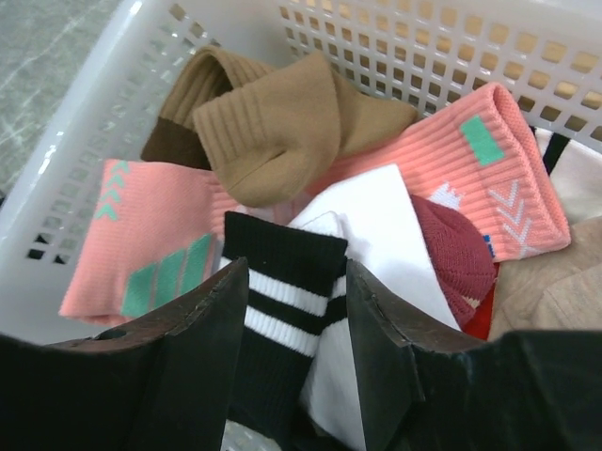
What depth does the camera see the black-and-white striped sock at [280, 329] at in centimeters?
17.3 cm.
How far is the white basket at [395, 38] from where the picture was taken in centimeters?
17.3 cm.
How much more depth does the surface at [337, 43] have than the surface at [513, 328] in centimeters?
3.2 cm.
how far away is the surface at [564, 165] from the camera in this shot
Use centimeters.
16.2 cm.
which one closer to camera, the surface at [576, 244] or the surface at [127, 191]?
The surface at [576, 244].
